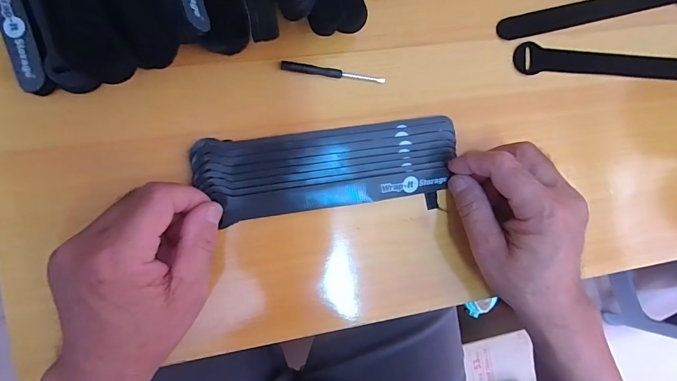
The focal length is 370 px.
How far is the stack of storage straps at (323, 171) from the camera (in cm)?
28.8
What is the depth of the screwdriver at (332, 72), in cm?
28.4
